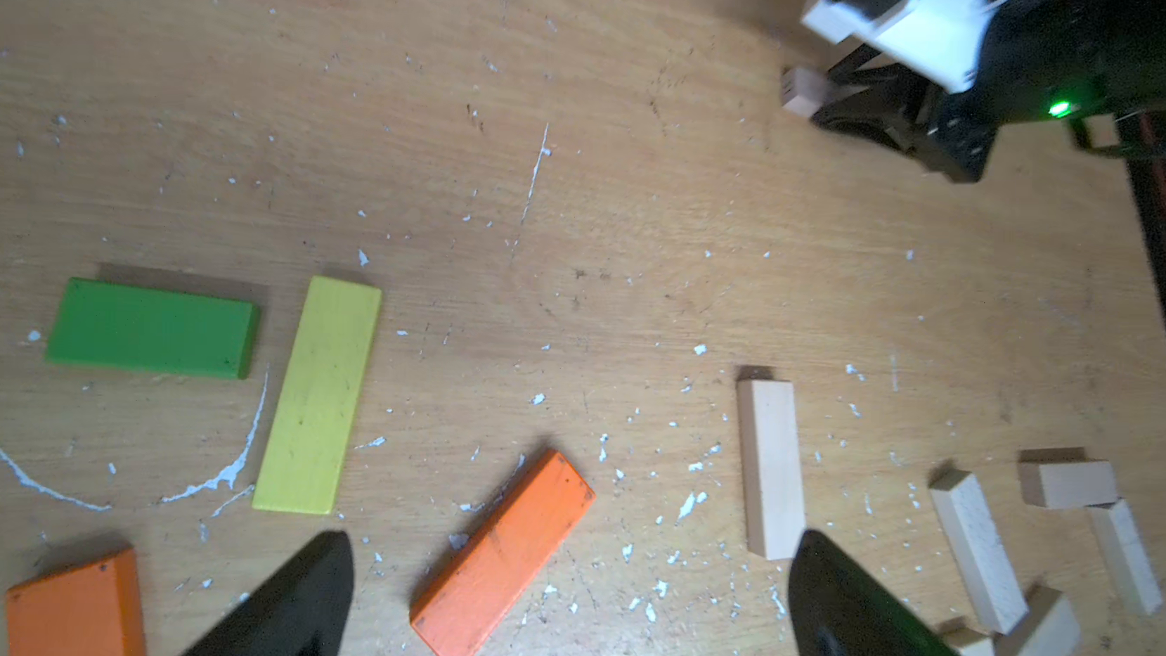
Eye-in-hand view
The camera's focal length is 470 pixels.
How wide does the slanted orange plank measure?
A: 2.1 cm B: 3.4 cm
B
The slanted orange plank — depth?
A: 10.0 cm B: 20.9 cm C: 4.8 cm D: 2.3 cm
B
